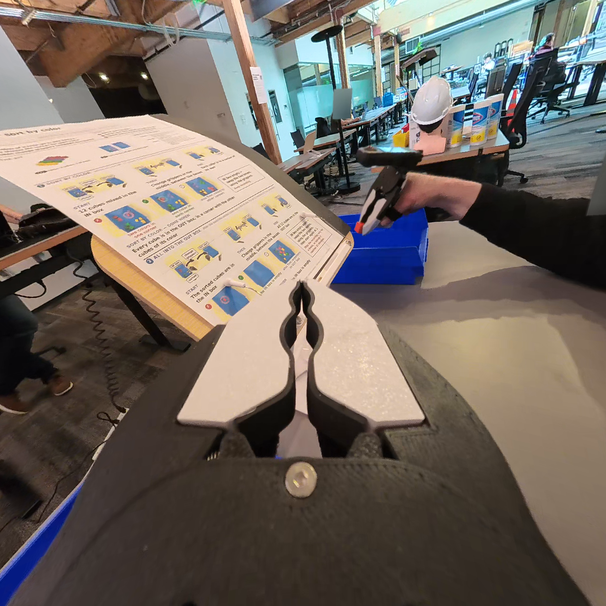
<question>How much more distant than the point at x=541, y=385 is the blue box at x=387, y=259?
Options: 469 mm | 705 mm | 312 mm | 208 mm</question>
<answer>208 mm</answer>
<question>What's the distance to the grey table at x=491, y=344 from the camera position?
Options: 403 mm | 251 mm</question>
<answer>403 mm</answer>
<question>Find the distance between the instruction sheet at x=157, y=210 and the camera.
Options: 577 mm | 299 mm</question>
<answer>299 mm</answer>
